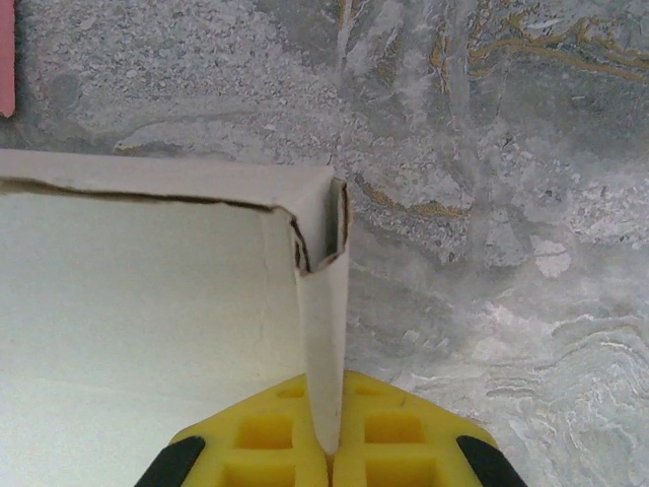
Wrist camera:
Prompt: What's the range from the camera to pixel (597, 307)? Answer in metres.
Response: About 0.138m.

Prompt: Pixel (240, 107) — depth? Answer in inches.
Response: About 5.1in.

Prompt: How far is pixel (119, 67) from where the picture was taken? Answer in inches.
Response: About 5.1in.

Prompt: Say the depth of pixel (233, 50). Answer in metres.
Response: About 0.128m.

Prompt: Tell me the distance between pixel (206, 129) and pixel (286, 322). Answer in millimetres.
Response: About 69mm.

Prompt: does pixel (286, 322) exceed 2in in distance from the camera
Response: Yes.

